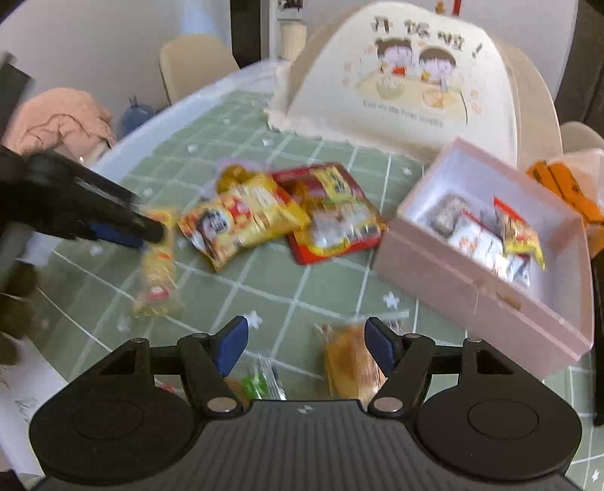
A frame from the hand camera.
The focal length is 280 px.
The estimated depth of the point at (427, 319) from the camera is 8.2 inches.
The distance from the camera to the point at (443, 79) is 12.0 inches.
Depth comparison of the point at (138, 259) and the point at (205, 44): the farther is the point at (205, 44).
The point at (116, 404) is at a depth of 1.8 inches.
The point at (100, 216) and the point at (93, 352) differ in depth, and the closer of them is the point at (100, 216).
